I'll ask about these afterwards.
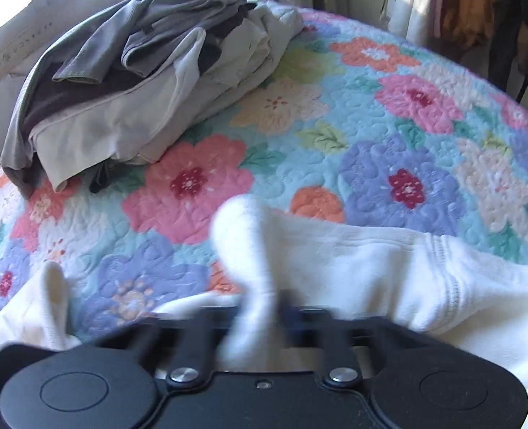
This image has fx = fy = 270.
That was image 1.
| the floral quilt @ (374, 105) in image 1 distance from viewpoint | 36.2 cm |
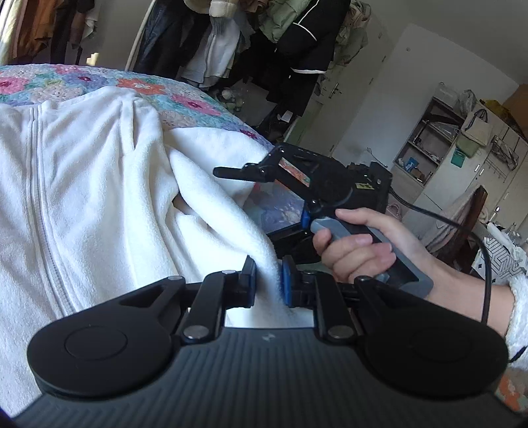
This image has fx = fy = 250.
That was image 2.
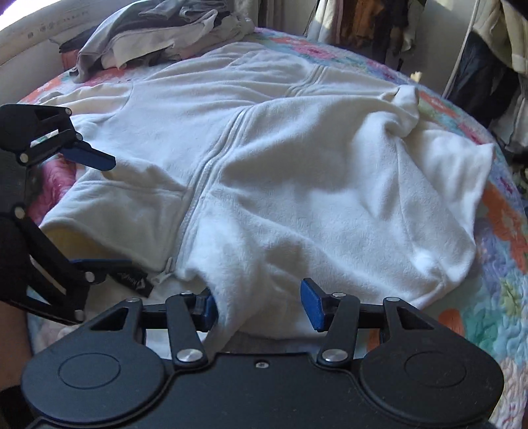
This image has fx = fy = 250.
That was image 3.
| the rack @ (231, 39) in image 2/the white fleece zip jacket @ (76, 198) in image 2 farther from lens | The rack |
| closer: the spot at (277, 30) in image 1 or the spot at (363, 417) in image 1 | The spot at (363, 417) in image 1 |
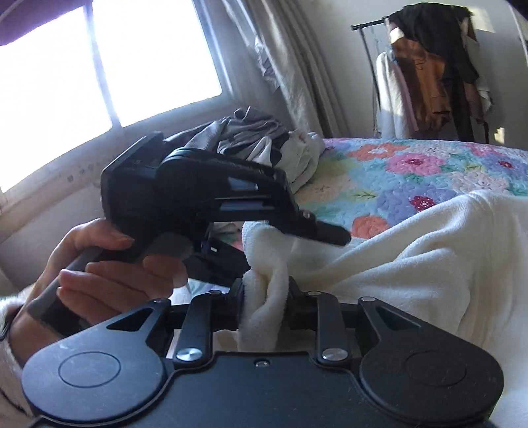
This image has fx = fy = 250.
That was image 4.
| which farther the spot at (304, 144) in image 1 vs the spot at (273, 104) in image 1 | The spot at (273, 104) in image 1 |
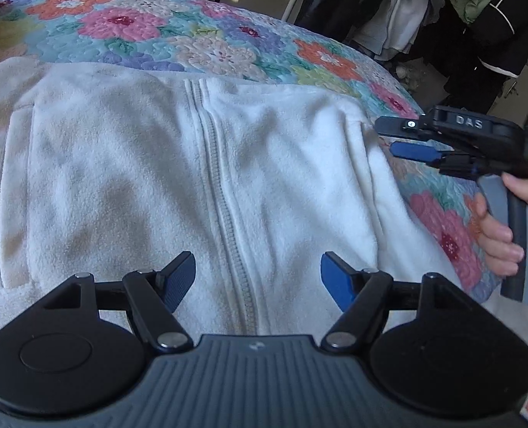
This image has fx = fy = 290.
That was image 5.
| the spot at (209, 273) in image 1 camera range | 25.1 cm |
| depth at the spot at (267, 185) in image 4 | 15.0 cm |
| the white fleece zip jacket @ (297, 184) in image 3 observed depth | 24.0 cm |
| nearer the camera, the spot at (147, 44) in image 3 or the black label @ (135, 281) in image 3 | The black label @ (135, 281) in image 3 |
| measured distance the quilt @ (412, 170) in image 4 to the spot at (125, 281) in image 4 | 55.1 cm |
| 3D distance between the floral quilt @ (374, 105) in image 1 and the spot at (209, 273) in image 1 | 33.2 cm |
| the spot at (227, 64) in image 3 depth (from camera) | 43.1 cm |
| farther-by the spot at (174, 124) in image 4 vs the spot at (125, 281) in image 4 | 103.9 cm |
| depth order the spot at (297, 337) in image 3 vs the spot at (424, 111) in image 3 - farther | The spot at (424, 111) in image 3 |
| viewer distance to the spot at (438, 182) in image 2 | 212.3 cm |
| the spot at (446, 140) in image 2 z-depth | 216.9 cm |
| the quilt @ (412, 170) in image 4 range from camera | 45.9 cm |
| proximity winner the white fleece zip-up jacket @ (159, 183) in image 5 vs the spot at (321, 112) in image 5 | The white fleece zip-up jacket @ (159, 183) in image 5 |
